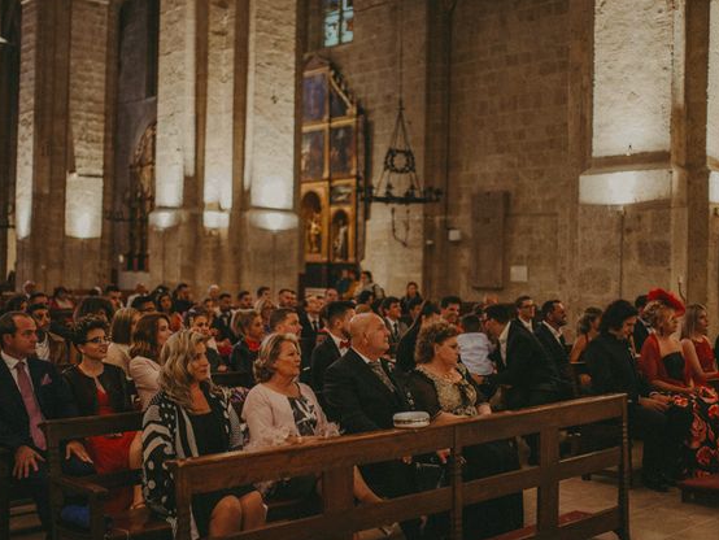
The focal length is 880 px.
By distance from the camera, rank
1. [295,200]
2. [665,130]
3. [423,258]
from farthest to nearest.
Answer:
1. [423,258]
2. [295,200]
3. [665,130]

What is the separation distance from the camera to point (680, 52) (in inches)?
376

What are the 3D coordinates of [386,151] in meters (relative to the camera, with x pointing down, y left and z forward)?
(-2.65, -0.59, 19.66)

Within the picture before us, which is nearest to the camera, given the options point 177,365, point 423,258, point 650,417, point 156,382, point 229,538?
point 229,538

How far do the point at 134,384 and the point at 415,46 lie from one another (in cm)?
1473

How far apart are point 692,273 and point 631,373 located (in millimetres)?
3583

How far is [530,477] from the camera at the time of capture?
485cm

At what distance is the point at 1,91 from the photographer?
25.6 m

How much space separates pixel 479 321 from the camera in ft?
28.8

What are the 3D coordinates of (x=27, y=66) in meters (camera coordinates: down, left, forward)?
(-4.44, 7.24, 19.19)

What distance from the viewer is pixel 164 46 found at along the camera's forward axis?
1591 cm

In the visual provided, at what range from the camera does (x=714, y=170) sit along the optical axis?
9.85 m

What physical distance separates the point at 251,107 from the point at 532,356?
9.15 m

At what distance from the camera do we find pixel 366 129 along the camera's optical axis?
2026 cm

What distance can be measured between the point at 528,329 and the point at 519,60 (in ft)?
36.8

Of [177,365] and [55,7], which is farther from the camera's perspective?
[55,7]

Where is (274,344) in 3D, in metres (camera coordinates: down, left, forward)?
(0.40, 0.46, 4.77)

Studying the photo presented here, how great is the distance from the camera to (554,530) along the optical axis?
5.02 metres

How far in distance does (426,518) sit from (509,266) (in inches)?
514

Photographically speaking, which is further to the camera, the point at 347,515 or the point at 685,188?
the point at 685,188

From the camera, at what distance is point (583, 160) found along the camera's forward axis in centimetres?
1051

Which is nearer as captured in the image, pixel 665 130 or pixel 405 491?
pixel 405 491

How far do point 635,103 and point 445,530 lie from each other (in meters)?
6.28
